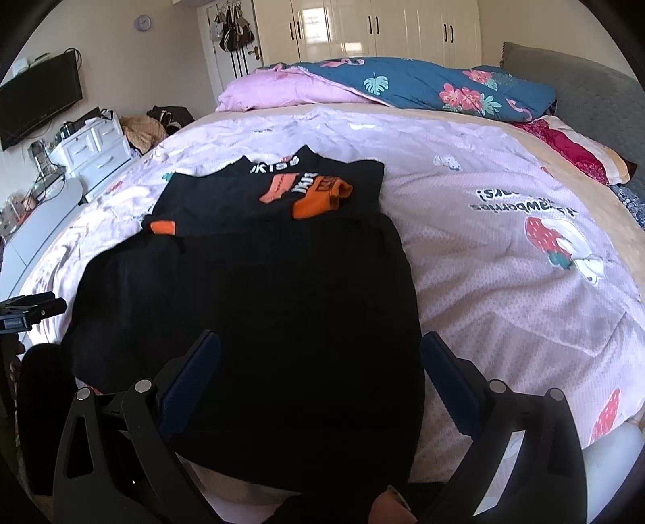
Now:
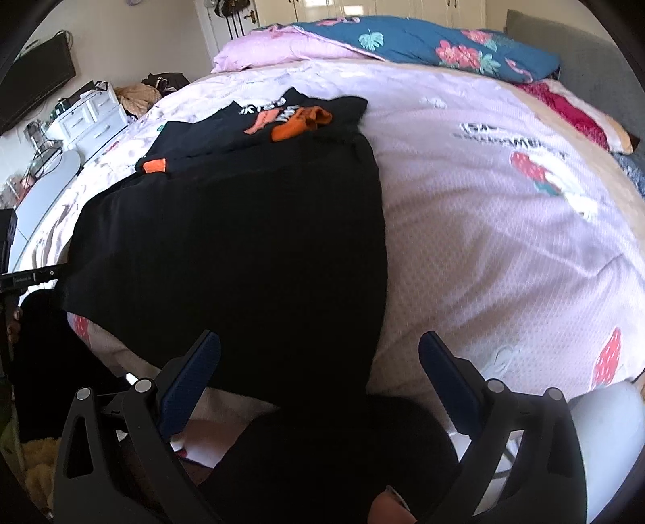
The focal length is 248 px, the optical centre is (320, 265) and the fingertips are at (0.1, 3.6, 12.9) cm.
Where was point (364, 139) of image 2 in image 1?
[390, 223]
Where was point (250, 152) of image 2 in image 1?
[269, 230]
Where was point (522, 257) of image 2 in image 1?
[539, 352]
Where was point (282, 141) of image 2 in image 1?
[304, 220]
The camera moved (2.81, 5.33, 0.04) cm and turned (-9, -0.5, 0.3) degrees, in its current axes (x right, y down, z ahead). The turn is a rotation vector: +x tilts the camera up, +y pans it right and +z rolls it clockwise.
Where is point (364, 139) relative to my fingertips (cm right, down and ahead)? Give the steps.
Same point in image 1: (390, 223)
Lens distortion: too large to triangulate
Estimated depth: about 23.7 cm
Right of the camera: about 4.6 cm
Down from the camera: about -13.4 cm
From the fingertips = (right, down, depth) - fingertips = (4.6, -13.4, 23.7) - (0.1, 3.6, 12.9) = (4.5, -17.0, 10.8) cm
Would the fingertips close on that exact spot? no
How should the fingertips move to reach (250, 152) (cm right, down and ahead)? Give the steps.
Same point in image 1: (269, 230)
Lens distortion: too large to triangulate
Estimated depth: about 26.5 cm
Right of the camera: about -8.3 cm
Down from the camera: about -13.4 cm
From the fingertips = (right, down, depth) - fingertips = (-8.3, -13.4, 26.5) - (0.1, 3.6, 12.9) = (-8.4, -17.0, 13.6) cm
Would the fingertips close on that exact spot? no
